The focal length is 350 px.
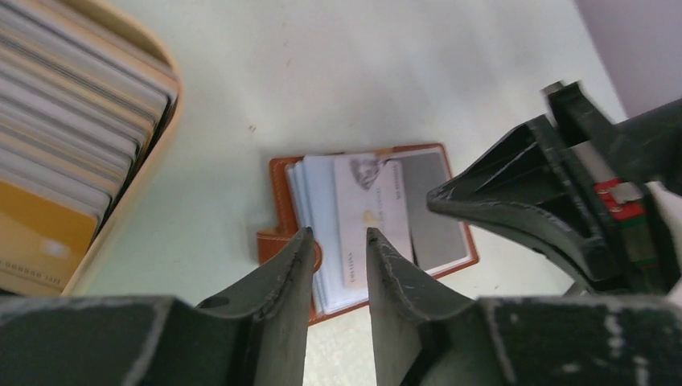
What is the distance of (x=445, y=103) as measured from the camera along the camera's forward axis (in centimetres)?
31.0

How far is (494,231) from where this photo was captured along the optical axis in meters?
0.20

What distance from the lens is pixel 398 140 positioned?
0.28 metres

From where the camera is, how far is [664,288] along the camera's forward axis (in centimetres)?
13.7

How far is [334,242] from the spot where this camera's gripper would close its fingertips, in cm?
6.7

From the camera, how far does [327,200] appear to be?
8.62 inches

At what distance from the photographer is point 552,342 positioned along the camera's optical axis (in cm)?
3.1

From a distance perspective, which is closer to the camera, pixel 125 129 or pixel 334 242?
pixel 125 129

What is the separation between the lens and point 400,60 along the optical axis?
0.966ft

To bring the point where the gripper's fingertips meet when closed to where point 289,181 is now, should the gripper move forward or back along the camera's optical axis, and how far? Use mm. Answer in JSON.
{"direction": "forward", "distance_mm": 61}

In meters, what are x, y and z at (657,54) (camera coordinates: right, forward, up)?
(0.449, 0.490, 0.200)

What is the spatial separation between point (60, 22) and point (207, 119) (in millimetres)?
79

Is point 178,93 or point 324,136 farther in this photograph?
point 324,136

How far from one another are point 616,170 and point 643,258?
0.03 m

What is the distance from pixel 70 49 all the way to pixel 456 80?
11.44 inches

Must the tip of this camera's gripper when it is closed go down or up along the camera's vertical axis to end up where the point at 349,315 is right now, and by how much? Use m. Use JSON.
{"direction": "down", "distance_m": 0.061}

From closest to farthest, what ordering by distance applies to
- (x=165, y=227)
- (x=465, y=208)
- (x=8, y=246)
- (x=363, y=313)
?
(x=8, y=246)
(x=165, y=227)
(x=465, y=208)
(x=363, y=313)

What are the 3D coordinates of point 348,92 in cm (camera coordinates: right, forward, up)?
(0.4, 26.0, 7.6)

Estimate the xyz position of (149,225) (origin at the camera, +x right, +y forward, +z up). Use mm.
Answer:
(-101, 180, -16)

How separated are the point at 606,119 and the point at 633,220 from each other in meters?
0.05

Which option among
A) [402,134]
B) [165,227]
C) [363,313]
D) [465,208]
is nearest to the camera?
[165,227]

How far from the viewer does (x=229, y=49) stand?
222 mm

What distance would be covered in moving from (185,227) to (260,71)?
0.11 m

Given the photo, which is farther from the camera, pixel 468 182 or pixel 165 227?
pixel 468 182

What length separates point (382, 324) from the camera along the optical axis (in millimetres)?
83

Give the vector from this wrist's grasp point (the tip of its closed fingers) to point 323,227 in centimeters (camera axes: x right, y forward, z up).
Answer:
(-1.0, 6.5, -0.3)
